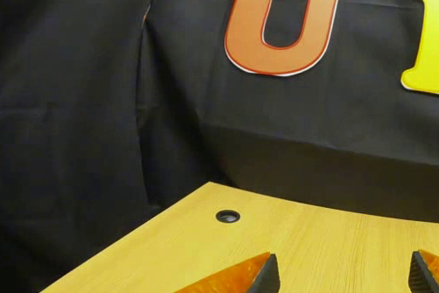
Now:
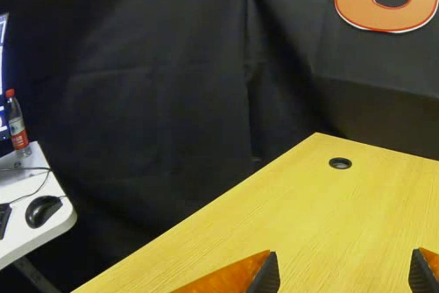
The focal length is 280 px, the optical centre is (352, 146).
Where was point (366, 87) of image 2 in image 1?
[251, 134]
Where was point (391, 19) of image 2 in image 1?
[279, 61]
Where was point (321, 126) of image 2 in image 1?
[213, 175]
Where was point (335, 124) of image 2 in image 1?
[226, 173]
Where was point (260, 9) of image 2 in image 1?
[155, 48]
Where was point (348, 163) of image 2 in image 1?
[236, 216]
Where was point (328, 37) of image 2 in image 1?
[216, 81]
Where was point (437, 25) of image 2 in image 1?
[327, 65]
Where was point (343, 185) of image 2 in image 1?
[229, 239]
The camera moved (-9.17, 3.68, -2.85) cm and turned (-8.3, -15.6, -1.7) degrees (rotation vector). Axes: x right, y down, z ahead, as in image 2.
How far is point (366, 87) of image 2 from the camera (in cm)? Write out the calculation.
In image 1: (251, 134)
Lens distortion: too large to triangulate
Estimated depth ≈ 67.0 cm
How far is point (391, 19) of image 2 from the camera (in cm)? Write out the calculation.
In image 1: (279, 61)
Lens distortion: too large to triangulate
Estimated depth ≈ 59.7 cm
